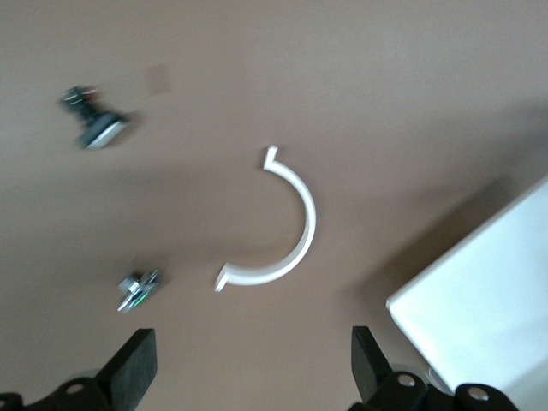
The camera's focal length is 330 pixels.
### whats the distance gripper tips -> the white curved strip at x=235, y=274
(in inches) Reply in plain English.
The gap from the gripper tips to the white curved strip at x=235, y=274 is around 10.6 in.

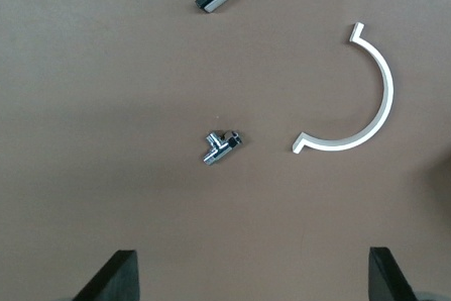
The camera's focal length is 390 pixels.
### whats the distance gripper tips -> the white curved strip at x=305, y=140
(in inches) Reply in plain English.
The gap from the gripper tips to the white curved strip at x=305, y=140 is around 14.7 in.

